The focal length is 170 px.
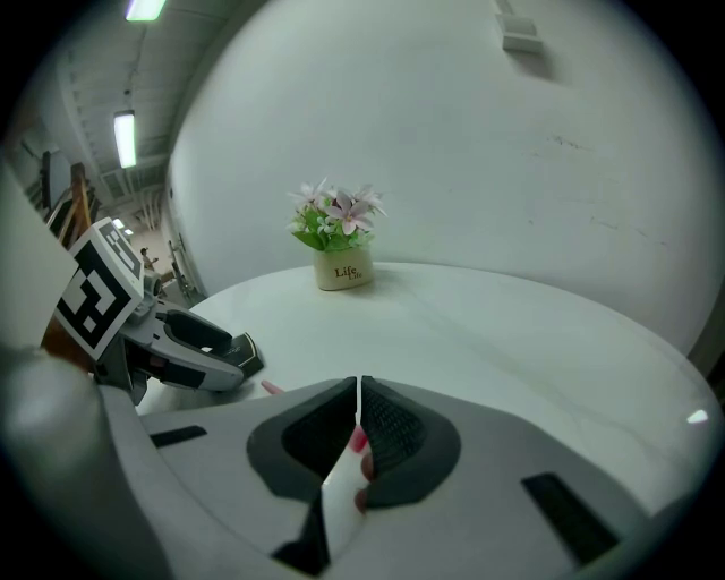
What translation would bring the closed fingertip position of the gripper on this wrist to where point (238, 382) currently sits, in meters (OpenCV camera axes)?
(-0.122, 0.039, 0.037)

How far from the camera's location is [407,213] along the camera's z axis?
38.8 cm

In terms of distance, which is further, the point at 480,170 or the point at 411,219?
the point at 411,219

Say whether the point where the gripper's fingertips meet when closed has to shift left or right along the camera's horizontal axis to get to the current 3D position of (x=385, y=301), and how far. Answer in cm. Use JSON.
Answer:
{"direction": "right", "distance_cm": 4.4}

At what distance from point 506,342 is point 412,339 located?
0.119 meters

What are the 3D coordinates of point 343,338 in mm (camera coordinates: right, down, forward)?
(-24, 57, 212)

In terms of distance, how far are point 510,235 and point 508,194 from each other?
8.7 centimetres

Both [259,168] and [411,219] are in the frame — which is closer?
[411,219]

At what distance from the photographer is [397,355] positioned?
181 millimetres

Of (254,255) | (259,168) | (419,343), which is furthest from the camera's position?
(254,255)

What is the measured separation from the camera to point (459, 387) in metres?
0.135

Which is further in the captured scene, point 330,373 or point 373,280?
point 373,280

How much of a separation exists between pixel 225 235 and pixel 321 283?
108.5 cm

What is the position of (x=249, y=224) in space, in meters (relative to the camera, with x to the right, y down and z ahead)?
(-0.565, -0.342, 0.735)

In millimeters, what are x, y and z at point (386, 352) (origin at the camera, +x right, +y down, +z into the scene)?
(27, 67, 185)

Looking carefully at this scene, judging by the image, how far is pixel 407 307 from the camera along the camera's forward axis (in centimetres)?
25.9

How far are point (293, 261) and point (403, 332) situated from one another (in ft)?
1.976

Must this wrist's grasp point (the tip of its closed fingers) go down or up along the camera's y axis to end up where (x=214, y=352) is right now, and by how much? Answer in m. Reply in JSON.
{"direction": "down", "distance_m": 0.021}

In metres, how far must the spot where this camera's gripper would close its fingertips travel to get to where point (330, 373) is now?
0.072

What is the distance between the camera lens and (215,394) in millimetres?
136

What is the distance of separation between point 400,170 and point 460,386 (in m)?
0.430

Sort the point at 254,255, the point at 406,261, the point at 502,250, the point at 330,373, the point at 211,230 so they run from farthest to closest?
the point at 211,230, the point at 254,255, the point at 406,261, the point at 502,250, the point at 330,373

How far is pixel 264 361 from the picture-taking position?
0.597 ft

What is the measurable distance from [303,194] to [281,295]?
0.202 meters

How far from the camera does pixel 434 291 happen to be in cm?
29.4

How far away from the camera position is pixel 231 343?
184mm

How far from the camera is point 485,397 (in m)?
0.120
